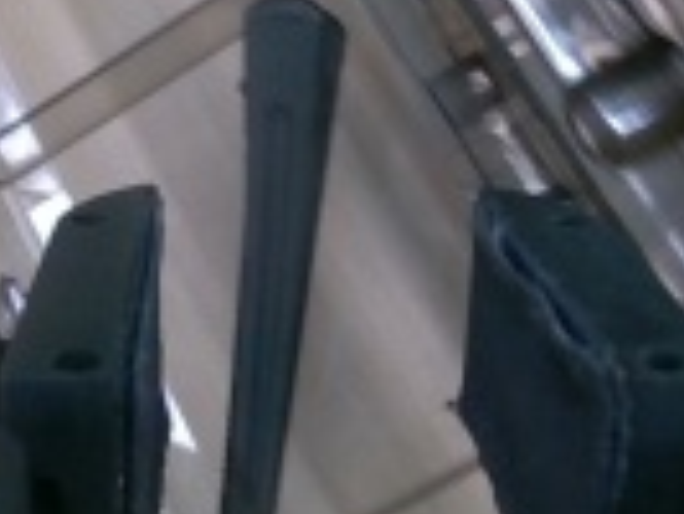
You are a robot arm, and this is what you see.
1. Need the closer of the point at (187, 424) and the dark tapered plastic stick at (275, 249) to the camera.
The dark tapered plastic stick at (275, 249), by the look of it.
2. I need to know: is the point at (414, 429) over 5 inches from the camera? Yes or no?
Yes
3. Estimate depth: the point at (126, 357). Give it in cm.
Depth: 7.7 centimetres.
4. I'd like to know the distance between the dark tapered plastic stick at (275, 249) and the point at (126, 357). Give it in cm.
Best guess: 8.0 centimetres.
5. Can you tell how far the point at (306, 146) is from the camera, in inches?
That's 6.1 inches.
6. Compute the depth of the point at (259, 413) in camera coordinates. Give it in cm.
I'd estimate 16.0 centimetres.
